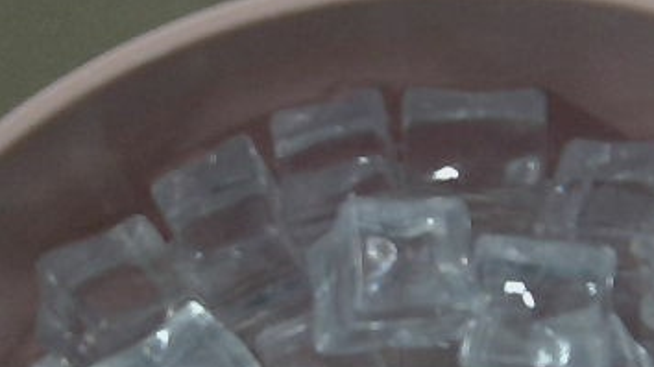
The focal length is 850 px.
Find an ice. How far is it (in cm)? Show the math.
Position in the image: (534, 349)
Edges: (473, 317), (607, 330)
Size in the image = sqrt((607 - 473)^2 + (330 - 317)^2) = 135 px
Actual size: about 2.2 cm
Distance = focal length * actual size / size in the image = 850 * 2.2 / 135 = 13.9 cm
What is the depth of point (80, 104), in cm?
11.5
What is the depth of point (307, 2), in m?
0.113
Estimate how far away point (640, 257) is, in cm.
14.2
